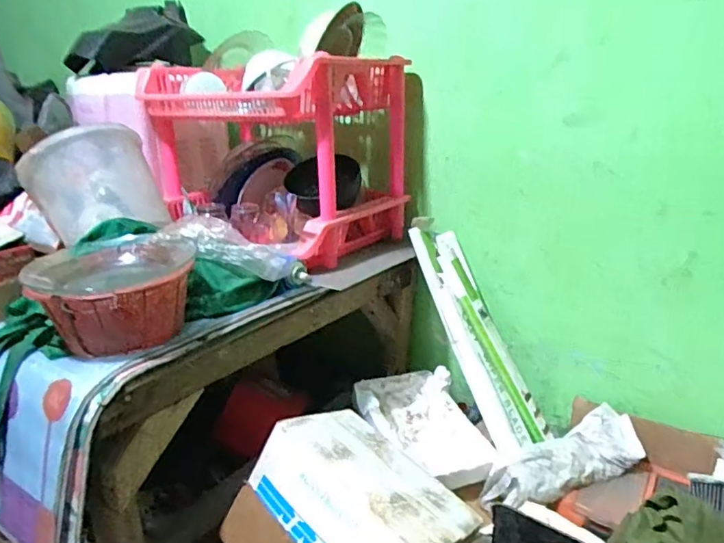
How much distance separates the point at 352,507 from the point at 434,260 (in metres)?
0.492

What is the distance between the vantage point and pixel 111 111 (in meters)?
1.095

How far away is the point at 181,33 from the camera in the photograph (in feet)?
3.877

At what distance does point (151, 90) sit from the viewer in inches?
41.12

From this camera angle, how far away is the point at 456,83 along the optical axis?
3.311 feet

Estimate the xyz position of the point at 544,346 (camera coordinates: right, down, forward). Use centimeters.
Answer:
(35.3, 14.5, 105.5)

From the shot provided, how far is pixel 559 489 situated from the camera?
0.880 meters

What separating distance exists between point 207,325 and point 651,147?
0.742 metres

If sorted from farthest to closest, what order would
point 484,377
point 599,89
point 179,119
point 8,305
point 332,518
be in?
point 179,119 → point 484,377 → point 599,89 → point 8,305 → point 332,518

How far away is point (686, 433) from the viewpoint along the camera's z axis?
91.5 centimetres

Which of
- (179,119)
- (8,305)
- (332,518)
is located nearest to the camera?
(332,518)

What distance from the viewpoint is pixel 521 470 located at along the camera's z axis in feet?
2.903

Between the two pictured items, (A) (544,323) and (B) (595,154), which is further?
(A) (544,323)

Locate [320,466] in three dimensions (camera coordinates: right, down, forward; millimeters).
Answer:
(-54, 253, 709)

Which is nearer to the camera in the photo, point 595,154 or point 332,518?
point 332,518

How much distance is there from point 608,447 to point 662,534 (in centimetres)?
21.4

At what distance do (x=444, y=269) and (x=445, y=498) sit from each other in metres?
0.409

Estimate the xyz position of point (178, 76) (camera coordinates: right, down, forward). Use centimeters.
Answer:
(-36.0, -38.2, 106.8)

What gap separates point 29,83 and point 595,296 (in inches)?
67.90

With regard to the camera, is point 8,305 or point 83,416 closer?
point 83,416

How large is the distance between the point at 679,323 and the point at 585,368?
0.604 ft

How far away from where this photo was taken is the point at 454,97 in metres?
1.018

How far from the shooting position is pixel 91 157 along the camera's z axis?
95.5cm
